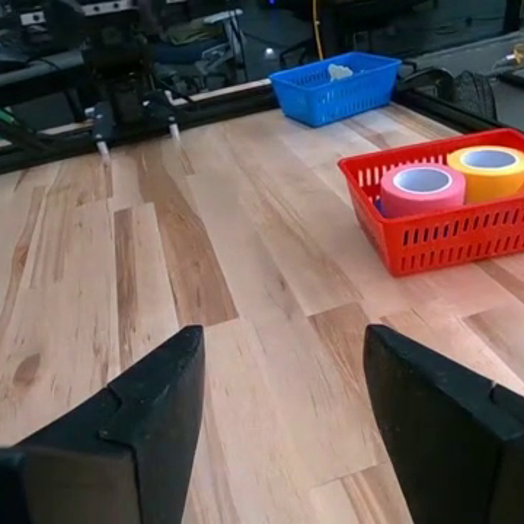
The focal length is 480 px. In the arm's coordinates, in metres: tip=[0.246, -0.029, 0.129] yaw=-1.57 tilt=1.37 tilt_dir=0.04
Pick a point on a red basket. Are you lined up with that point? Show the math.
Red basket: at (504, 226)
Where the gripper would land, going straight down: below the picture
Gap right in the picture ≈ 0.154 m
Gap up in the picture ≈ 0.210 m
Picture right, in the arm's axes = (cos(yaw), sin(yaw)) = (cos(-1.57), sin(-1.57)) = (0.001, -1.000)
Picture up, in the arm's axes = (-sin(yaw), cos(yaw)) = (1.000, 0.001)
Move = gap right × picture right + gap up × picture up = 0.154 × (0.001, -1.000) + 0.210 × (1.000, 0.001) = (0.210, -0.154) m
New position = tip + move = (0.246, -0.029) + (0.210, -0.154) = (0.456, -0.183) m
Length of the move = √(0.210² + (-0.154)²) = 0.260 m
Lined up (within 0.02 m)? 0.260 ≥ 0.02, so no
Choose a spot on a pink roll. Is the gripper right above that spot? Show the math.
Pink roll: at (422, 188)
Where the gripper would land, going straight down: below the picture
Gap right in the picture ≈ 0.109 m
Gap up in the picture ≈ 0.247 m
Picture right, in the arm's axes = (cos(yaw), sin(yaw)) = (cos(-1.57), sin(-1.57)) = (0.001, -1.000)
Picture up, in the arm's axes = (-sin(yaw), cos(yaw)) = (1.000, 0.001)
Move = gap right × picture right + gap up × picture up = 0.109 × (0.001, -1.000) + 0.247 × (1.000, 0.001) = (0.247, -0.109) m
New position = tip + move = (0.246, -0.029) + (0.247, -0.109) = (0.493, -0.138) m
Length of the move = √(0.247² + (-0.109)²) = 0.270 m
Lined up (within 0.02 m)? 0.270 ≥ 0.02, so no
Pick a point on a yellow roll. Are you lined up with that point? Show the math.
Yellow roll: at (494, 166)
Where the gripper would land, going straight down: below the picture
Gap right in the picture ≈ 0.169 m
Gap up in the picture ≈ 0.264 m
Picture right, in the arm's axes = (cos(yaw), sin(yaw)) = (cos(-1.57), sin(-1.57)) = (0.001, -1.000)
Picture up, in the arm's axes = (-sin(yaw), cos(yaw)) = (1.000, 0.001)
Move = gap right × picture right + gap up × picture up = 0.169 × (0.001, -1.000) + 0.264 × (1.000, 0.001) = (0.264, -0.169) m
New position = tip + move = (0.246, -0.029) + (0.264, -0.169) = (0.510, -0.198) m
Length of the move = √(0.264² + (-0.169)²) = 0.313 m
Lined up (within 0.02 m)? 0.313 ≥ 0.02, so no
